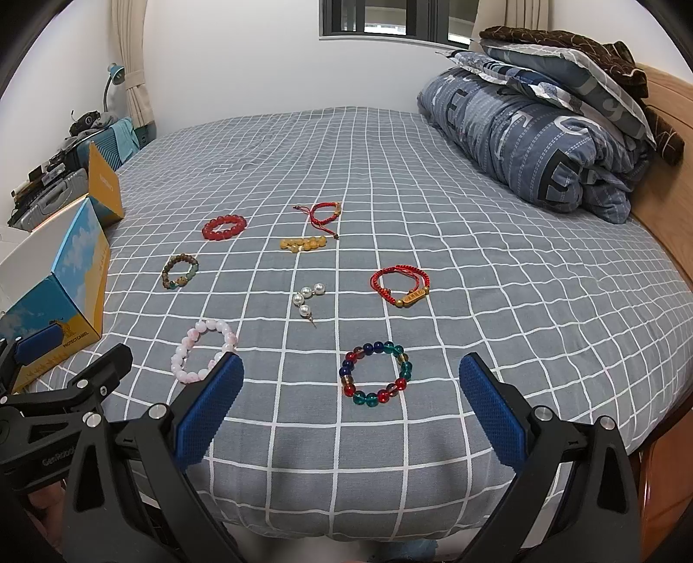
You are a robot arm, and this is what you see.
The z-distance from the camera to point <202, 240> is 35.9 cm.
A straight line from point <241, 278> to point <202, 240> would be 13.1 cm long.
From the viewpoint of this photo, point <261, 457> is 15.4 cm away.
